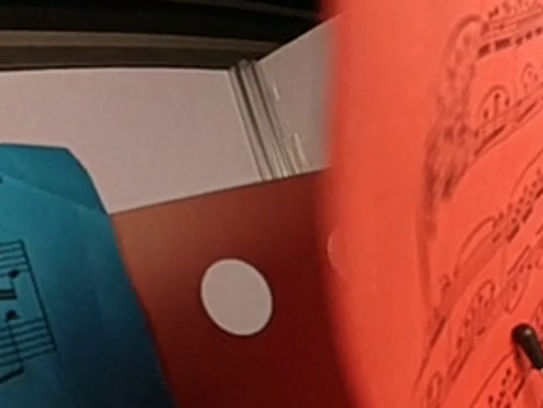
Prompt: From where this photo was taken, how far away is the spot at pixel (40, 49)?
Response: It's about 2.373 m away.

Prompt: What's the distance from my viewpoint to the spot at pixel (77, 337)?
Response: 0.118 m from the camera.

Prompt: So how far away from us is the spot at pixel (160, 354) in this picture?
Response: That's 0.129 m.

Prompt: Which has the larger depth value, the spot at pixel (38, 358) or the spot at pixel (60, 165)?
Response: Probably the spot at pixel (60, 165).

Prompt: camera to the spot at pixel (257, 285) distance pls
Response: It's 0.152 m away.

